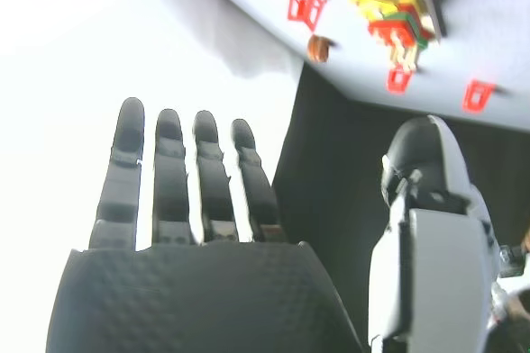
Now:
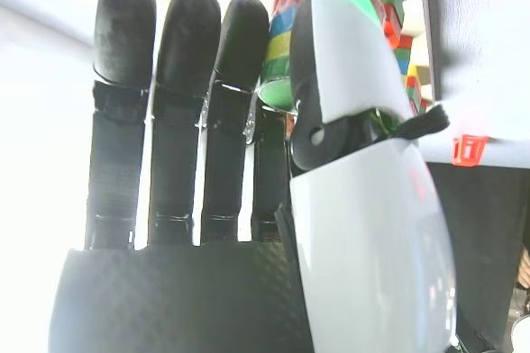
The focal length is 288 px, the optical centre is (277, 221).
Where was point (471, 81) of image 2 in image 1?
[465, 20]
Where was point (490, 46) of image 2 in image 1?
out of view
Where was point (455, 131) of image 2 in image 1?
[465, 79]
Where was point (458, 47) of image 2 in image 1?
out of view
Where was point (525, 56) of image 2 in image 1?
out of view
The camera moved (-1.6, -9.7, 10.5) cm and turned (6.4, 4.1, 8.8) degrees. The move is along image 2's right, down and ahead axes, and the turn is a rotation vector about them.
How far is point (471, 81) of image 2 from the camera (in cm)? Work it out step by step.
Match in image 1: (465, 20)
Lens distortion: too large to triangulate
Estimated depth ≈ 24.4 cm
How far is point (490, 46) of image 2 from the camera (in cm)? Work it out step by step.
Match in image 1: out of view, so can't triangulate
Estimated depth ≈ 18.6 cm
